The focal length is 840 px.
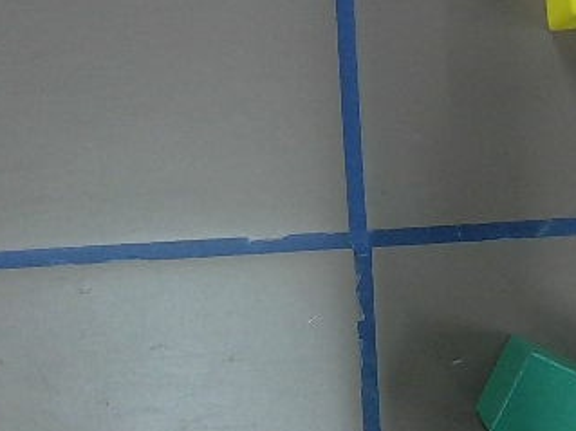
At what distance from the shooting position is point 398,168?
1.530ft

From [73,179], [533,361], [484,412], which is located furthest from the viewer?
[73,179]

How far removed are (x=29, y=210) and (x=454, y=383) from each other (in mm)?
259

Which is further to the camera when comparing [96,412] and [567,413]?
[96,412]

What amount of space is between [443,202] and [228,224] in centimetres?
12.1

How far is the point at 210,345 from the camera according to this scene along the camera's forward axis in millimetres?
478

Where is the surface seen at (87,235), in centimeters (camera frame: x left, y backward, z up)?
(11.2, -47.8, -1.2)

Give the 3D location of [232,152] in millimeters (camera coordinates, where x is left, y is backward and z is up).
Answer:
(31, -471, 35)

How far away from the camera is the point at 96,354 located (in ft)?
1.58

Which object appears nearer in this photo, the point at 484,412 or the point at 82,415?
the point at 484,412

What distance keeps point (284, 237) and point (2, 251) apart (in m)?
0.16

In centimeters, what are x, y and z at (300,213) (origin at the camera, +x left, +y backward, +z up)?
(-0.7, -47.1, 0.1)

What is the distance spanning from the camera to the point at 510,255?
466 mm

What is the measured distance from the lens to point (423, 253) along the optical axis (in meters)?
0.47

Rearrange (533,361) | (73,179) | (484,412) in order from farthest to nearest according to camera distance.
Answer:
(73,179) > (484,412) > (533,361)

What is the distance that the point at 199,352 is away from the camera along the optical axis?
479 mm

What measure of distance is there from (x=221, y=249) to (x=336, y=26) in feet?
0.46

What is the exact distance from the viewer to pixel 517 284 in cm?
46.7

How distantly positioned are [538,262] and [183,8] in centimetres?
24.2

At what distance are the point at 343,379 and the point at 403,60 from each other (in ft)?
0.60

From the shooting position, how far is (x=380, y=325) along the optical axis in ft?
1.55

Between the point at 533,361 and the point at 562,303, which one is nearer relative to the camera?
the point at 533,361

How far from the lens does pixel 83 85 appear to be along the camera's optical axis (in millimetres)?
472
